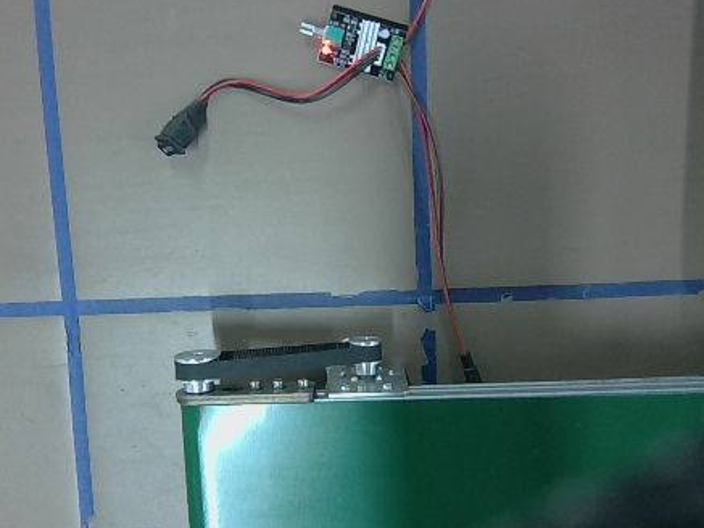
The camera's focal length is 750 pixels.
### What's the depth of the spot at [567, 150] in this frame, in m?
0.486 meters.

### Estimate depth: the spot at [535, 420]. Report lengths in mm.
431 millimeters.

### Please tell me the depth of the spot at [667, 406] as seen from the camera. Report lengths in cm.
42.9 centimeters.

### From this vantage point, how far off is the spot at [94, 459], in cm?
51.2 centimeters.

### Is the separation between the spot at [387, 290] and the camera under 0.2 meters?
No.

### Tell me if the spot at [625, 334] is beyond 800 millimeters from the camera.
No.

